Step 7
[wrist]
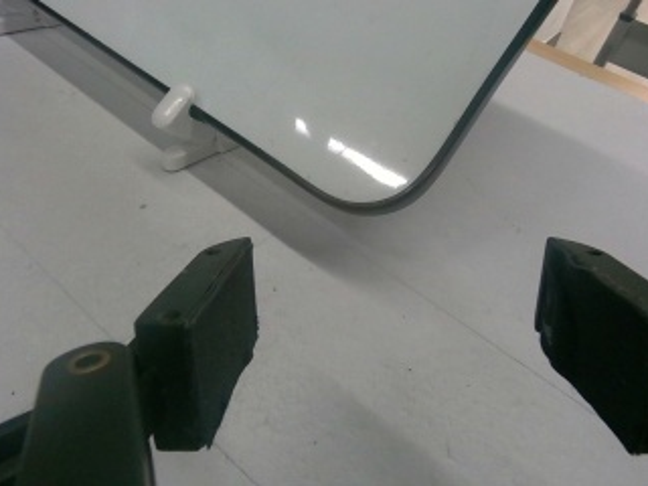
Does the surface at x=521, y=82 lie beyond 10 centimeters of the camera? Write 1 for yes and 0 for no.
1

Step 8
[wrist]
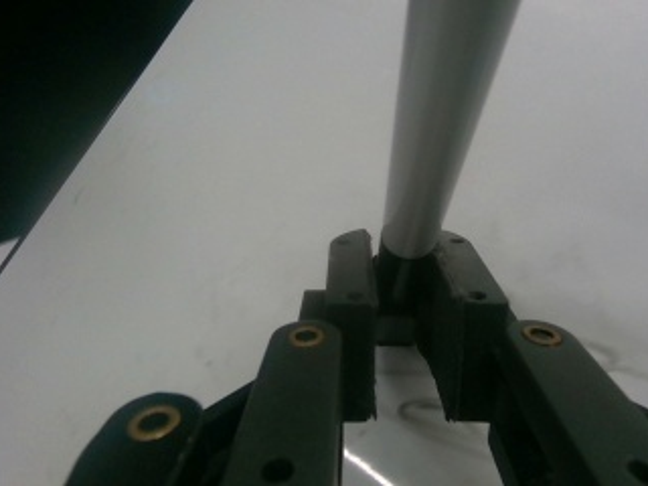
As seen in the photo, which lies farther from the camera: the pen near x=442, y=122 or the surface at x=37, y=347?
surface at x=37, y=347

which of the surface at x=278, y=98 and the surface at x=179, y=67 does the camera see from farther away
surface at x=179, y=67

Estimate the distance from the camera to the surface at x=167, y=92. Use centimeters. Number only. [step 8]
22.0

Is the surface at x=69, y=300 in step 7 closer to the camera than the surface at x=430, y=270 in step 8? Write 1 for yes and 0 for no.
0

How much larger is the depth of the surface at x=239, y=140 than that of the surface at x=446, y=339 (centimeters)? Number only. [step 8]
10.5

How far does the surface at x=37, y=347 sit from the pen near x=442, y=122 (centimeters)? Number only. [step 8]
19.4

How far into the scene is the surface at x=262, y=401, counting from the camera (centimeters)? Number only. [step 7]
14.5

